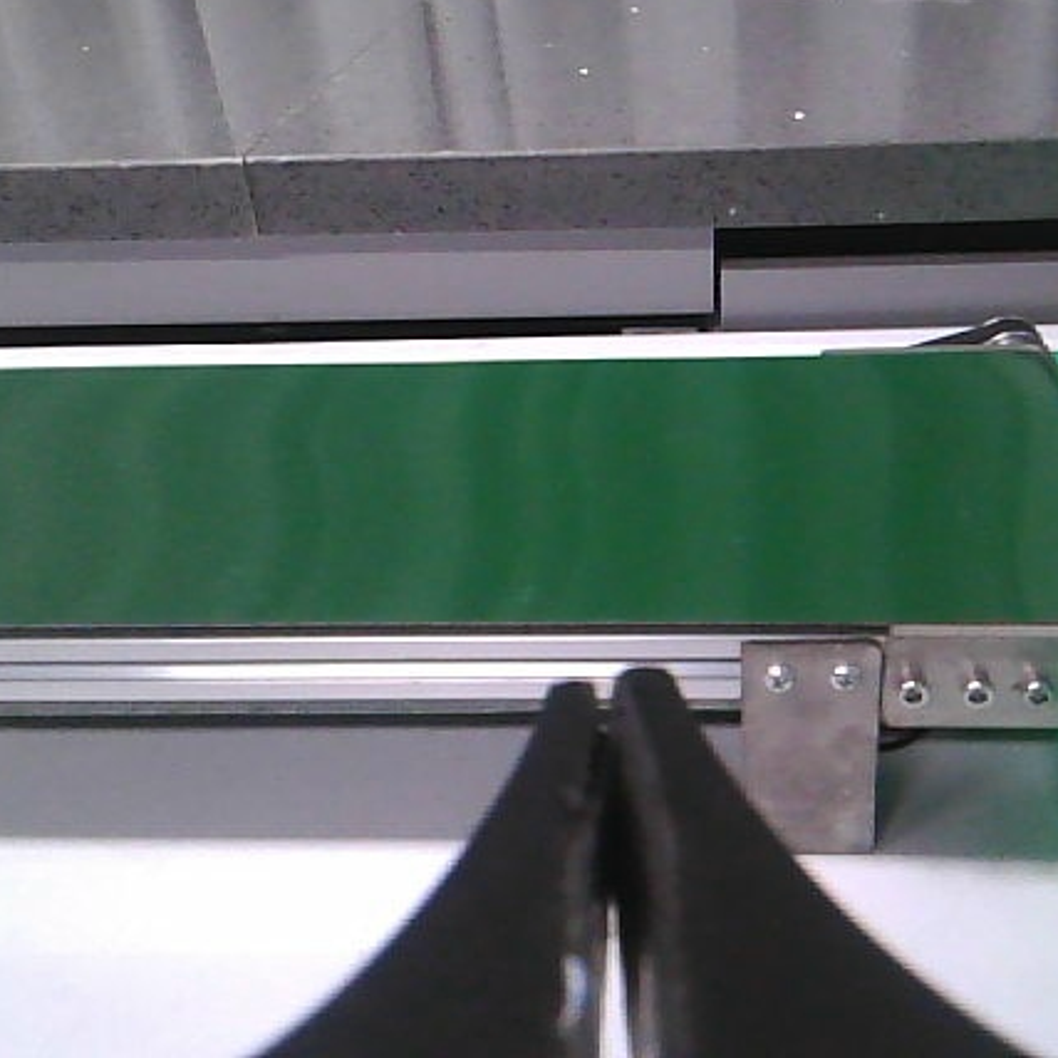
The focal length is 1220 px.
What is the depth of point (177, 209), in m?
0.585
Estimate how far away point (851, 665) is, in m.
0.293
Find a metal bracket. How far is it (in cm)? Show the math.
Pixel: (808, 692)
Endpoints: (744, 745), (875, 745)
Apparent span = 875 - 744 = 131 px
True span ~ 3.2 cm
Depth = focal length * true span / apparent span = 1220 * 3.2 / 131 = 29.8 cm
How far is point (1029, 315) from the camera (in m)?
0.606
